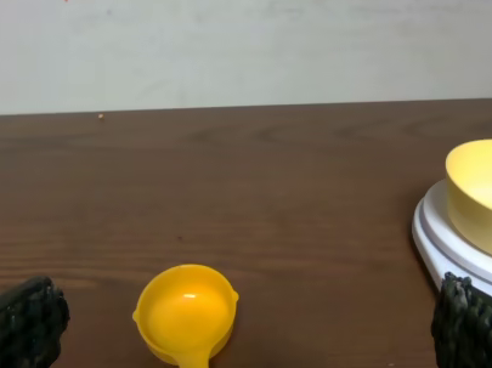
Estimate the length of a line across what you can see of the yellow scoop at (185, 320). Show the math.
Real size ≈ 6.4 cm
Endpoints: (140, 299), (227, 339)
Size in pixels = √((227 − 140)² + (339 − 299)²) = 96 px
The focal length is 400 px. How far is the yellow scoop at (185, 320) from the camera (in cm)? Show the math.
Depth = focal length × real size ÷ size in pixels = 400 × 6.4 ÷ 96 = 26.7 cm
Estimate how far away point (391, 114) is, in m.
0.580
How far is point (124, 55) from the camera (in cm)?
55.5
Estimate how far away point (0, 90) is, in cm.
56.8
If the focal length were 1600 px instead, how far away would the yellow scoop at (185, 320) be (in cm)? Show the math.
Depth = focal length × real size ÷ size in pixels = 1600 × 6.4 ÷ 96 = 106.7 cm
